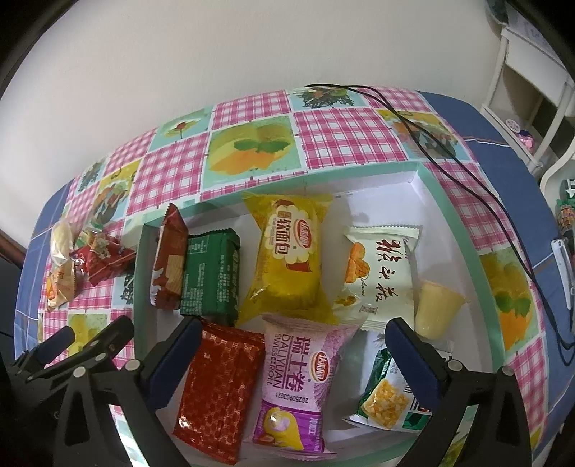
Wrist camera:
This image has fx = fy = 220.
**How far do you reckon the spot at column 240, row 331 is from the spot at column 332, row 240, in mm? Roughly is fine. Tell me briefly.**
My estimate is 105mm.

**Camera distance of the spot at column 431, row 232, in mm? Roughly is fine. Tell me briefly.**
Roughly 178mm.

**camera to the spot at column 240, row 331 distance pls
[mm] Roughly is fine. Tell me briefly.**
151mm or so.

